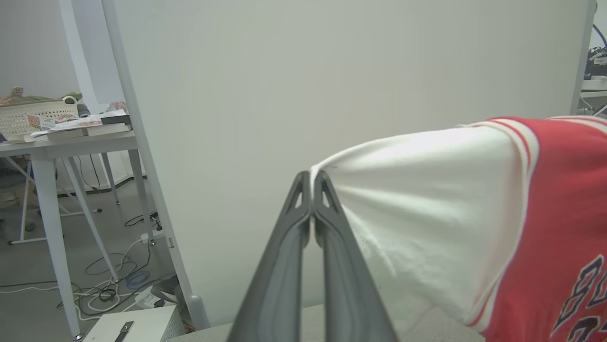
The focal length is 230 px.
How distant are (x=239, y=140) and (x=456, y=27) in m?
0.602

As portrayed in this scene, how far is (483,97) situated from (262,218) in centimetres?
68.2

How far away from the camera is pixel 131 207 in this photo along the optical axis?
6.812 feet

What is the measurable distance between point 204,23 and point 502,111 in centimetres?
78.8

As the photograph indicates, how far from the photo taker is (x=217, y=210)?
0.640m

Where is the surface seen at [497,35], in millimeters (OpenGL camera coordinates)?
(490, 322, -558)

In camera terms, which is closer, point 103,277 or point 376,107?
point 376,107

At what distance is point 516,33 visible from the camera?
0.560 m

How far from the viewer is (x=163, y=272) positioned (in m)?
1.196

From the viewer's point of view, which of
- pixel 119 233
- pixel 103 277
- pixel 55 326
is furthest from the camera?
pixel 119 233

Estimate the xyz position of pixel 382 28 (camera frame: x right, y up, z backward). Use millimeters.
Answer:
(187, 318, -538)

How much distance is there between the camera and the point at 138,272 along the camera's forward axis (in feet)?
3.952

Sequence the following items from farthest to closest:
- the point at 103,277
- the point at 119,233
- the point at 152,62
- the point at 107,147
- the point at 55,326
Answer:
the point at 119,233 → the point at 103,277 → the point at 55,326 → the point at 107,147 → the point at 152,62

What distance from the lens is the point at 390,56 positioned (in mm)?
556

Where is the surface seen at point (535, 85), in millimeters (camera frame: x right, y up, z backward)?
(630, 211, -597)

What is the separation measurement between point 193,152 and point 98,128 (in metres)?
0.298

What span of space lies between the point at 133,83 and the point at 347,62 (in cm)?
51.2

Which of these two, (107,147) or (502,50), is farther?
(107,147)

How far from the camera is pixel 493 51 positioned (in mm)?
566

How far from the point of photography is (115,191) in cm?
229.5

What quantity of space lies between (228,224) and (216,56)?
438 millimetres

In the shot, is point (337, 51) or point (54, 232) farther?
point (54, 232)

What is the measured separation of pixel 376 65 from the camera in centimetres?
56.0
